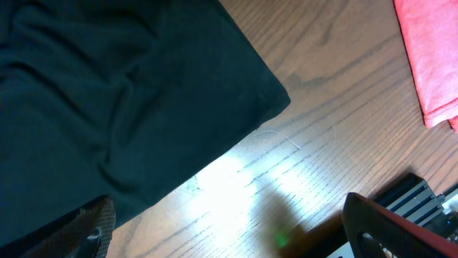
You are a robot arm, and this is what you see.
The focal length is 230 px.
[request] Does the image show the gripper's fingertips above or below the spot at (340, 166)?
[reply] Below
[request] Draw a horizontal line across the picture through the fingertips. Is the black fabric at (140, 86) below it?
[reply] No
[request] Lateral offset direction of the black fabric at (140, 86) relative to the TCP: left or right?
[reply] Left
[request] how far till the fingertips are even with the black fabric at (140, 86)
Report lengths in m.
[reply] 0.167 meters
